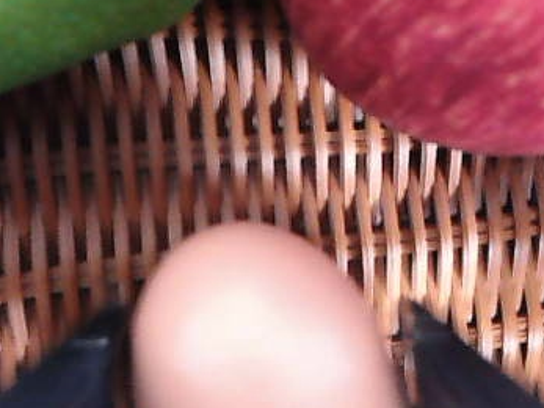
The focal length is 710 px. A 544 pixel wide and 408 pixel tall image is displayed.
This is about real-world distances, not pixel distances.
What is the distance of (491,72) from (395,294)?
0.08 meters

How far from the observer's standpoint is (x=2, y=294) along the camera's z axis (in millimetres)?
138

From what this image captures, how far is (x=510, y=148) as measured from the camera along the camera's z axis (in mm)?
90

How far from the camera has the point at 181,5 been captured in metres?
0.10

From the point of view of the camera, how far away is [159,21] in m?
0.10

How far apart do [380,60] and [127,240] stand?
0.07 meters

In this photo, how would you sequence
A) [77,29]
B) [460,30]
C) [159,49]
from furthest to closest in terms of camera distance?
[159,49] > [77,29] > [460,30]

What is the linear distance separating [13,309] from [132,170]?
0.04m

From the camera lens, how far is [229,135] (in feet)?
0.45

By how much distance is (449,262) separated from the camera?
5.67 inches

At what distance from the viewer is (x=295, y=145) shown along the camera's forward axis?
137 mm

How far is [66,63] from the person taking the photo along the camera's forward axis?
10.5 centimetres

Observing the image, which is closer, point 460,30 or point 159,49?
point 460,30

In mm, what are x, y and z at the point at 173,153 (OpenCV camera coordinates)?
(-19, -10, 137)

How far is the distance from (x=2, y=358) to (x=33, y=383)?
49 mm

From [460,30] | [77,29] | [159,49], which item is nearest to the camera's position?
[460,30]

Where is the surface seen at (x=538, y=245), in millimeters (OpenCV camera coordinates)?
(54, 8, 146)

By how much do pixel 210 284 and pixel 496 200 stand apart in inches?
2.55

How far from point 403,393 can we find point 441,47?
0.204ft

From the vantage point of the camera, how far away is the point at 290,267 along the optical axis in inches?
4.42

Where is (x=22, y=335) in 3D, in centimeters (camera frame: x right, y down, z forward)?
(-4.8, 2.5, 14.0)

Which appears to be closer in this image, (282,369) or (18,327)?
(282,369)

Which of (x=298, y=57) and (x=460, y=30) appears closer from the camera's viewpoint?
(x=460, y=30)
